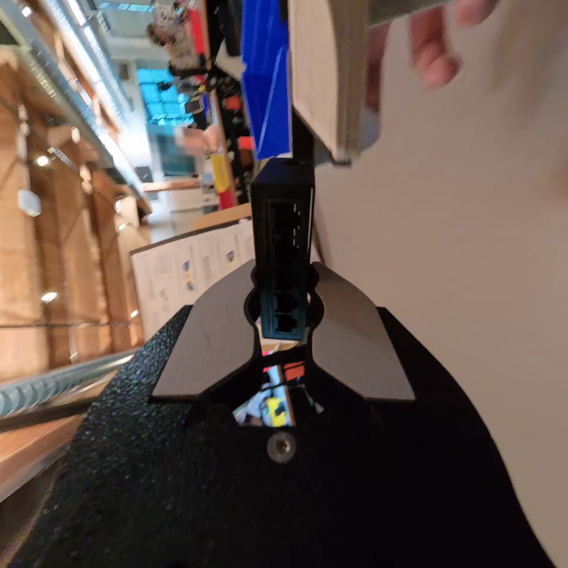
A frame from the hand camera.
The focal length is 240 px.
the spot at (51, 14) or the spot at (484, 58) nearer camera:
the spot at (484, 58)
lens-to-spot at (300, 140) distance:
15.1 centimetres
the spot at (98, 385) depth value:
331.4 centimetres
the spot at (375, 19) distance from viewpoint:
6.9 centimetres
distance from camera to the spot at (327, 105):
5.6 centimetres
